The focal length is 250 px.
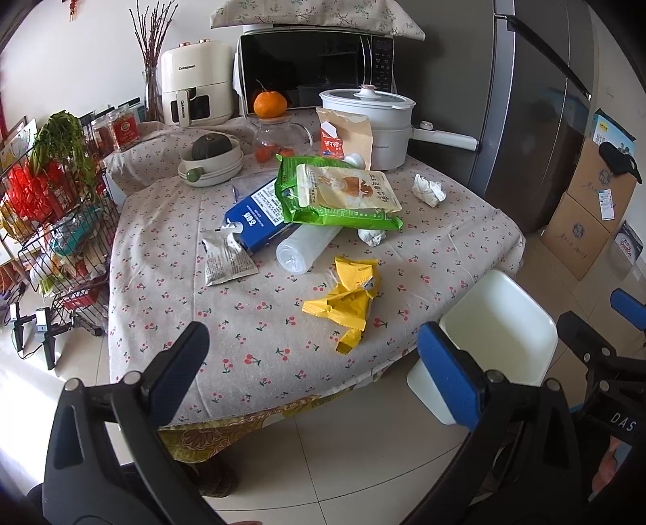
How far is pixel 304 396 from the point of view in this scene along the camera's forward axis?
256 mm

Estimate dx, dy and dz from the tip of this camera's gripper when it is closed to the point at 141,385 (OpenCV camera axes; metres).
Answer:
(-0.056, 0.009, -0.072)

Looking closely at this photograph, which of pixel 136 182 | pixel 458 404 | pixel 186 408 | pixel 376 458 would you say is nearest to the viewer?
pixel 458 404

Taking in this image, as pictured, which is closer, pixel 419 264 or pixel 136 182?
pixel 419 264

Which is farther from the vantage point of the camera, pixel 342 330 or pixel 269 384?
pixel 342 330

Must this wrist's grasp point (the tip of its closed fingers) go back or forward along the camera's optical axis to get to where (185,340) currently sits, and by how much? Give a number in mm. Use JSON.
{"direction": "back", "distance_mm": 45}

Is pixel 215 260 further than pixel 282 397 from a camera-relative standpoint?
Yes

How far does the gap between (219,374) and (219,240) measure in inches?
7.63

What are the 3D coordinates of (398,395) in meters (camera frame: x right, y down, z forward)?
(0.196, 0.323, 0.476)

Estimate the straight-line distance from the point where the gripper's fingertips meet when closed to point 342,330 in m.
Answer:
0.156

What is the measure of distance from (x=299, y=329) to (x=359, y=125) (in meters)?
0.405

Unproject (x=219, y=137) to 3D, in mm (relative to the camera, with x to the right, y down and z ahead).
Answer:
(-222, -279, 518)

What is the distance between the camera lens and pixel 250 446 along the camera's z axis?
0.403 metres

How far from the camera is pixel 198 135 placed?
0.605 m

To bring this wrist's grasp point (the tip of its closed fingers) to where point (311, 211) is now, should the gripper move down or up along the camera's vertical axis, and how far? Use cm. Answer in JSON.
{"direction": "up", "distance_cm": 9.3}

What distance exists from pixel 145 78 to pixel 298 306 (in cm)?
91.5

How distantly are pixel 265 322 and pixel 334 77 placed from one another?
659mm

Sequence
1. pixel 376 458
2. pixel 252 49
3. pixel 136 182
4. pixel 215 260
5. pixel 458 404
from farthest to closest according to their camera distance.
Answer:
pixel 136 182 → pixel 252 49 → pixel 376 458 → pixel 215 260 → pixel 458 404

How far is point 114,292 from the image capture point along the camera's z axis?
0.955 ft

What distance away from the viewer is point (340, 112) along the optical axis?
1.416 ft

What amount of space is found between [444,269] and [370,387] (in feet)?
1.084

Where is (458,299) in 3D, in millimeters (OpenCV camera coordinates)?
(218, 68, 321)

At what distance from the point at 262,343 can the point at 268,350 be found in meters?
0.011

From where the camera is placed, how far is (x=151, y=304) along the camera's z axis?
28.4 cm

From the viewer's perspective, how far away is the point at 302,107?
24.31 inches

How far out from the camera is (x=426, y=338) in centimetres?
9.8

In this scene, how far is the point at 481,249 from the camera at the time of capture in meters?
0.363
